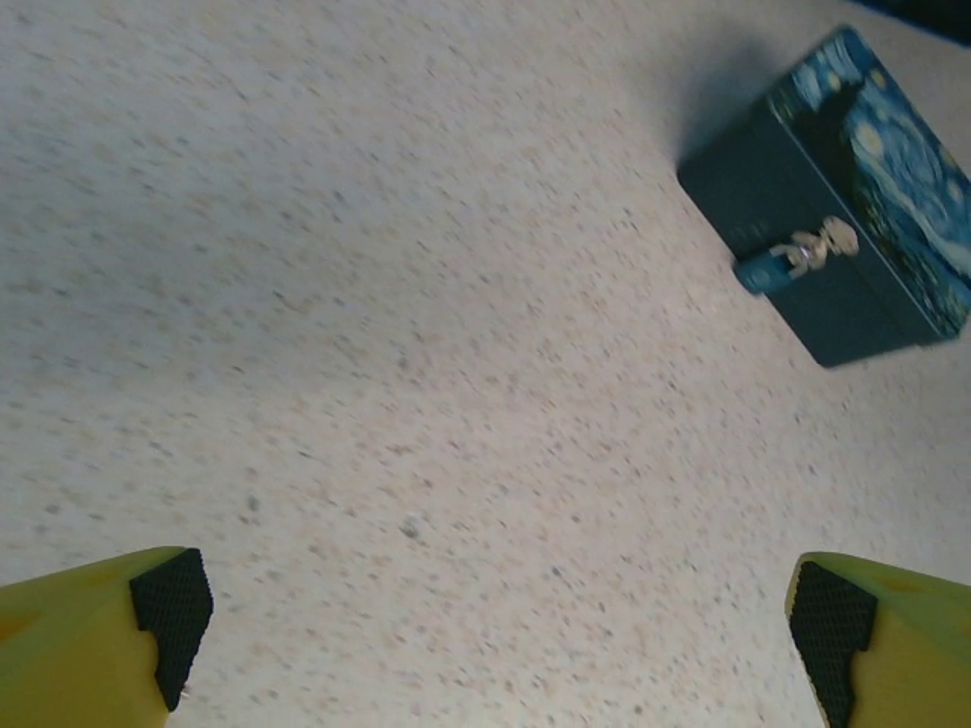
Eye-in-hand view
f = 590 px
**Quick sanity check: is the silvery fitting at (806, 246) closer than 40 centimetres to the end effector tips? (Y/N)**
Y

